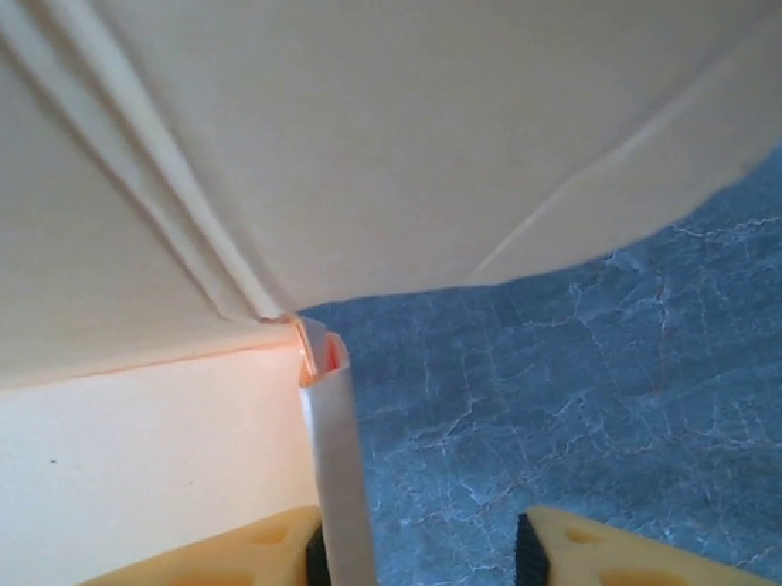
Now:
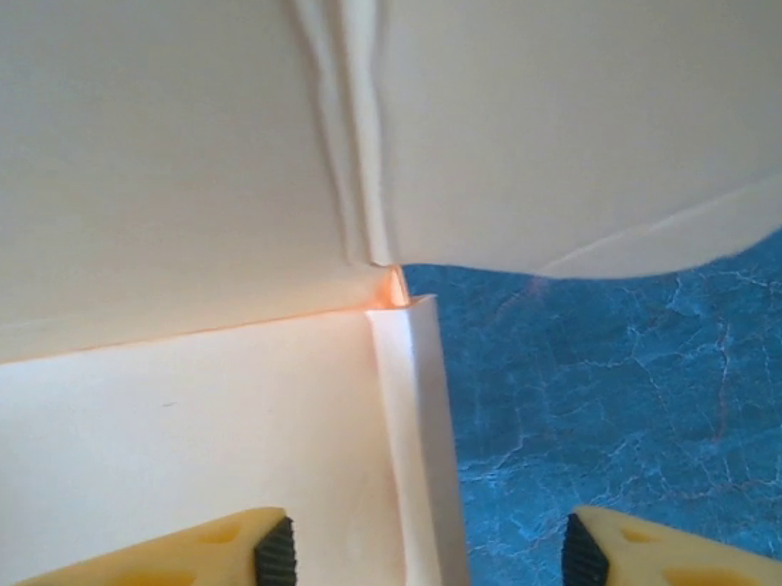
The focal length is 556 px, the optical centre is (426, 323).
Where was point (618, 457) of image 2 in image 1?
[563, 417]
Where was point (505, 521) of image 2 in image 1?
[456, 487]
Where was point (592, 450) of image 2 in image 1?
[539, 411]
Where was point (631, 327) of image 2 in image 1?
[573, 285]
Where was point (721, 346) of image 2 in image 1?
[660, 299]
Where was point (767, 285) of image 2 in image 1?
[702, 235]
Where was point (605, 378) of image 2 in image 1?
[549, 338]
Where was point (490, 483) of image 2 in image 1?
[442, 450]
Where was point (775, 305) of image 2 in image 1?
[711, 255]
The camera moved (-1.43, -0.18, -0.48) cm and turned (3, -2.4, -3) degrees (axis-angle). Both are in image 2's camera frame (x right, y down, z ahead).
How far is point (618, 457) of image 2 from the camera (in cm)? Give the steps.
Match in image 1: (563, 417)
Lens distortion: small
Without the rotation = (563, 417) rotated by (-3, 2.4, 3) degrees = (584, 456)
Disparity in x = 584 - 618 = -34 px
Pixels from centre = 584 - 426 = 158 px
Depth = (focal length · move right - pixels from centre · move ahead) / disparity = (556 · (-1.43) - 158 · (-0.48)) / (-34) = (-795.08 - (-75.84)) / (-34) = -719.24 / (-34) = 21.2 cm
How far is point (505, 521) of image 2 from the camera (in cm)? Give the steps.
Match in image 1: (456, 487)
Lens distortion: small
Without the rotation = (456, 487) rotated by (-3, 2.4, 3) degrees = (471, 522)
Disparity in x = 471 - 505 = -34 px
Pixels from centre = 471 - 426 = 45 px
Depth = (focal length · move right - pixels from centre · move ahead) / disparity = (556 · (-1.43) - 45 · (-0.48)) / (-34) = (-795.08 - (-21.6)) / (-34) = -773.48 / (-34) = 22.7 cm
